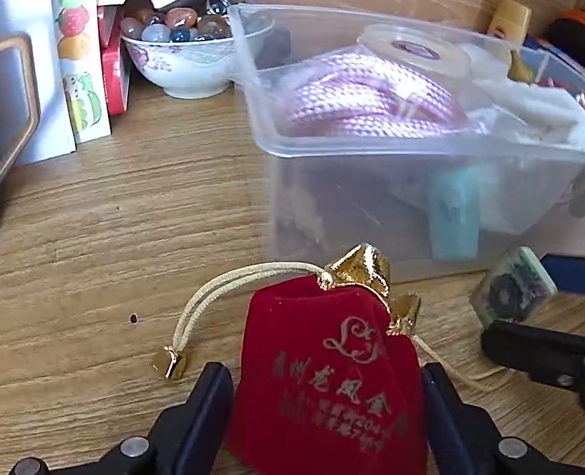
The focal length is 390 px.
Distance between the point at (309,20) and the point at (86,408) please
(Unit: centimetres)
23.0 centimeters
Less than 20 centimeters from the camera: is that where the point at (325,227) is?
Yes
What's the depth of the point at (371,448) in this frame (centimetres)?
8.6 centimeters
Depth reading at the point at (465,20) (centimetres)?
35.5 centimeters
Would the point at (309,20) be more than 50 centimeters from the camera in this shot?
No
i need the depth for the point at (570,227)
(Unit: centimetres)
16.0 centimeters
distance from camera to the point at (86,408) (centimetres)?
11.1 centimeters
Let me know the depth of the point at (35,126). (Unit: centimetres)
15.6 centimeters
